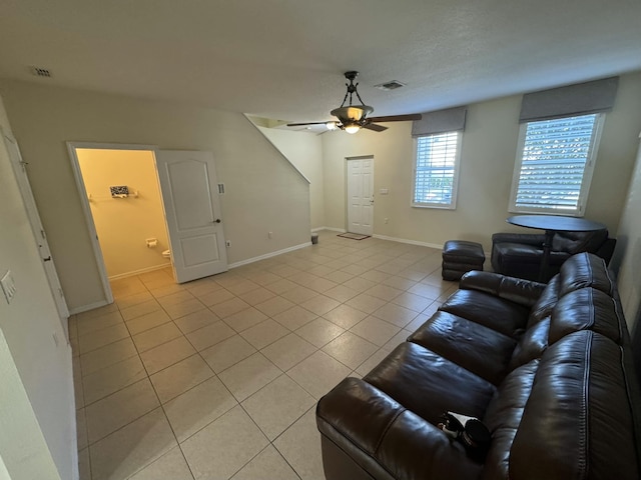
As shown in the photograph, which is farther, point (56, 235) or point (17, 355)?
point (56, 235)

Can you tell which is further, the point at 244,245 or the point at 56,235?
the point at 244,245

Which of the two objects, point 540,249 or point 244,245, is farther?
point 244,245

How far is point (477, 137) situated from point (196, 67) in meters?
4.38

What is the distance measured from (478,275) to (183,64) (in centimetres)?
338

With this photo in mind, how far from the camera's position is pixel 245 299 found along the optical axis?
3.43 meters

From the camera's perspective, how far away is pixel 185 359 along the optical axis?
233cm

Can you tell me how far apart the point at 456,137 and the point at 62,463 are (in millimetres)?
5880

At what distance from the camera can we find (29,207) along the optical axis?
2643 mm

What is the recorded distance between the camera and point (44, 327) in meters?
1.76

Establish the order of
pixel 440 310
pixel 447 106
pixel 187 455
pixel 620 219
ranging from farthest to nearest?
pixel 447 106
pixel 620 219
pixel 440 310
pixel 187 455

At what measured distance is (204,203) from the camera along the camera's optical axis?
13.4ft

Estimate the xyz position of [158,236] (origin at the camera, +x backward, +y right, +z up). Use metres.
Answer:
(-4.63, -2.89, 0.06)

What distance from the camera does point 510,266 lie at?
3535 millimetres

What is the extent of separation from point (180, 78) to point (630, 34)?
4.15 metres

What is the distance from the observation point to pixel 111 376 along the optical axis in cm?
216

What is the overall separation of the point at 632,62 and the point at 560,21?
1816 mm

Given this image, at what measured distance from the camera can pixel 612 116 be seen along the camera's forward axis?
132 inches

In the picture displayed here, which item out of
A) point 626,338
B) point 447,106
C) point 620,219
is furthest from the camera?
point 447,106

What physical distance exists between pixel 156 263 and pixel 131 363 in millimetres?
2782

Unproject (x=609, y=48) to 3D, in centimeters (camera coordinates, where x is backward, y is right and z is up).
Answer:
(-244, 272, 181)

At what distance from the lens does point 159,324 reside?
2.90m

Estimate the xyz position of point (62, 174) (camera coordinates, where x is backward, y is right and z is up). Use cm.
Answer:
(-301, -299, 76)
